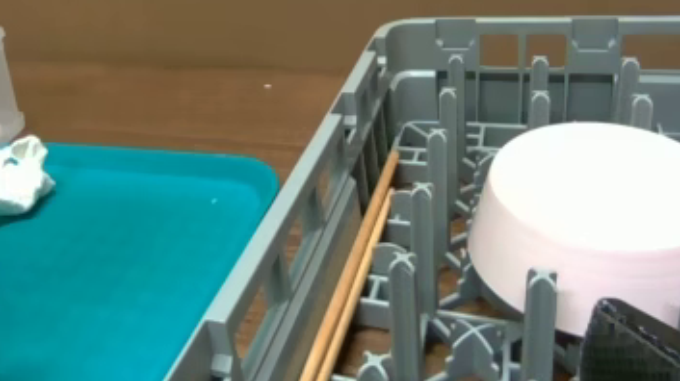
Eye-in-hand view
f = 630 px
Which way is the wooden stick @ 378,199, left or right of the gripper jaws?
Right!
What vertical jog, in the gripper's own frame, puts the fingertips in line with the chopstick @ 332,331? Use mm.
In the gripper frame, the vertical correction needed to align with the chopstick @ 332,331 is 153 millimetres down.
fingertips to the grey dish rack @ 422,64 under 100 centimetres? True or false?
True
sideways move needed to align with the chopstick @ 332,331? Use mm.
23 millimetres right.
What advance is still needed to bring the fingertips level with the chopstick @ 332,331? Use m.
0.154 metres in the pointing direction.
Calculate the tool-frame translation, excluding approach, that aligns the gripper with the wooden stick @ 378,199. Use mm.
The sideways and vertical offset from the gripper's axis to the wooden stick @ 378,199 is 59 millimetres right and 149 millimetres down.
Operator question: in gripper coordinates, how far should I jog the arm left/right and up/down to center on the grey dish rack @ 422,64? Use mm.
The gripper should go 105 millimetres right and 102 millimetres down.
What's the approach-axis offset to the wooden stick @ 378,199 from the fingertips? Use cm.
Roughly 26.3 centimetres ahead of the tips.
